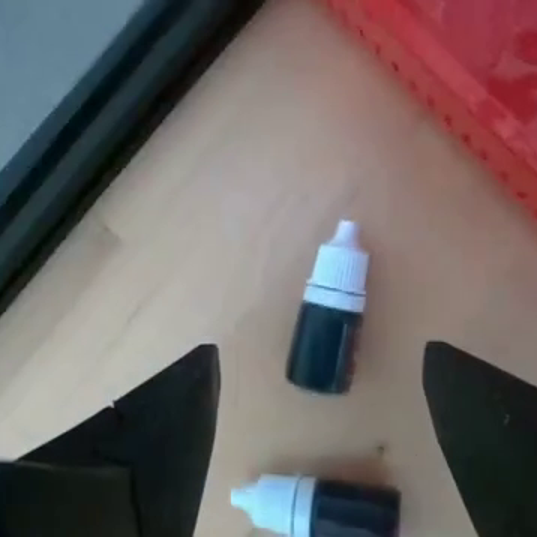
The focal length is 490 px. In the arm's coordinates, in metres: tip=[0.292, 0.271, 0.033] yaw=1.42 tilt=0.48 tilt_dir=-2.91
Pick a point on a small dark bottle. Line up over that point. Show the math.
Small dark bottle: at (335, 293)
Where the gripper would land: (328, 353)
Error right in the picture ≈ 0.002 m
Error up in the picture ≈ 0.016 m
Picture right, in the arm's axes = (cos(yaw), sin(yaw)) = (cos(1.42), sin(1.42)) = (0.150, 0.989)
Picture up, in the arm's axes = (-sin(yaw), cos(yaw)) = (-0.989, 0.150)
Move = error right × picture right + error up × picture up = 0.002 × (0.150, 0.989) + 0.016 × (-0.989, 0.150) = (-0.016, 0.004) m
Target = tip + move = (0.292, 0.271) + (-0.016, 0.004) = (0.276, 0.275) m
Distance to move = √((-0.016)² + 0.004²) = 0.016 m
Lined up before moving (within 0.02 m)? 0.016 < 0.02, so yes
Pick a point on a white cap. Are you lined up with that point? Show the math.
White cap: at (275, 500)
Where the gripper would land: (328, 353)
Error right in the picture ≈ -0.014 m
Error up in the picture ≈ -0.040 m
Picture right, in the arm's axes = (cos(yaw), sin(yaw)) = (cos(1.42), sin(1.42)) = (0.150, 0.989)
Picture up, in the arm's axes = (-sin(yaw), cos(yaw)) = (-0.989, 0.150)
Move = error right × picture right + error up × picture up = -0.014 × (0.150, 0.989) + (-0.040) × (-0.989, 0.150) = (0.037, -0.020) m
Target = tip + move = (0.292, 0.271) + (0.037, -0.020) = (0.329, 0.251) m
Distance to move = √(0.037² + (-0.020)²) = 0.042 m
Lined up (within 0.02 m)? 0.042 ≥ 0.02, so no
